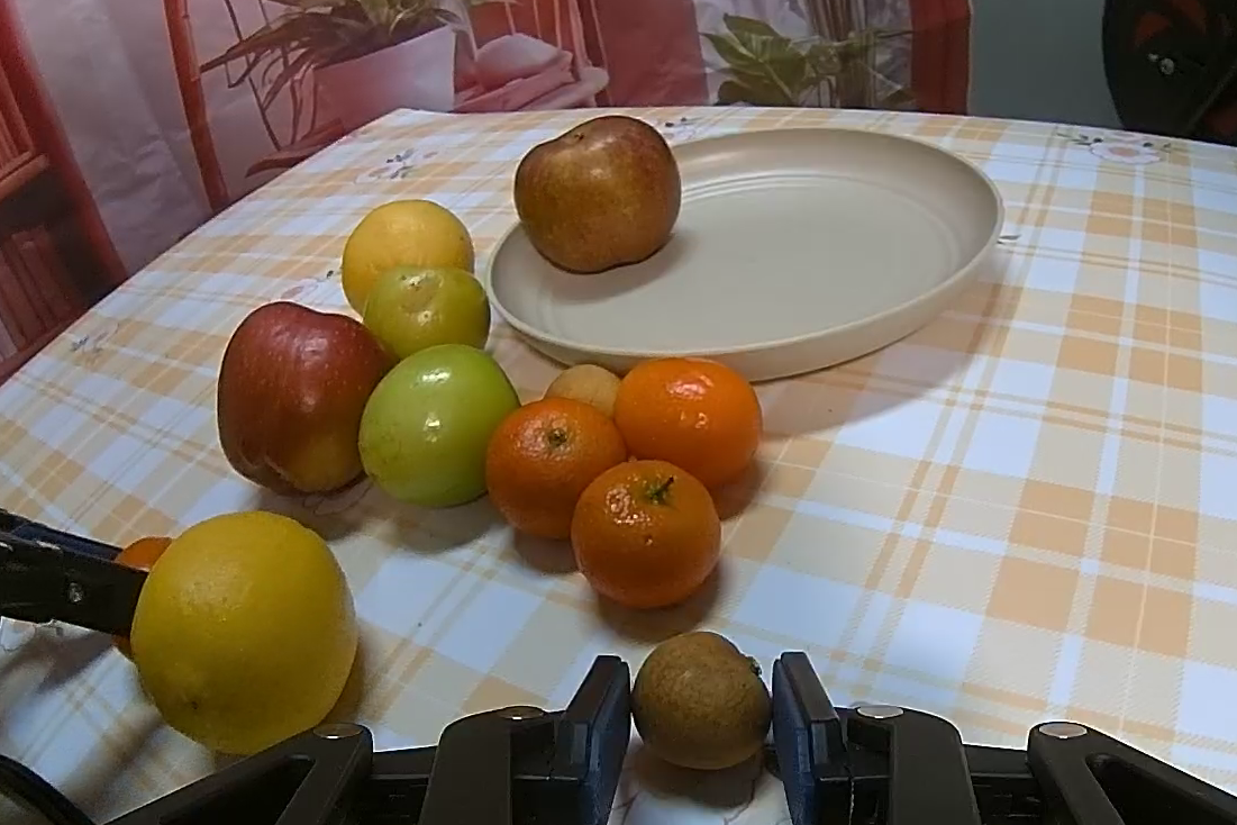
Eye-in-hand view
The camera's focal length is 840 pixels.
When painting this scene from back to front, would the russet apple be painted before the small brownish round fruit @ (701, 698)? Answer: yes
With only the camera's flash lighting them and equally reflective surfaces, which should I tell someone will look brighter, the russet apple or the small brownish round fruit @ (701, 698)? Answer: the small brownish round fruit
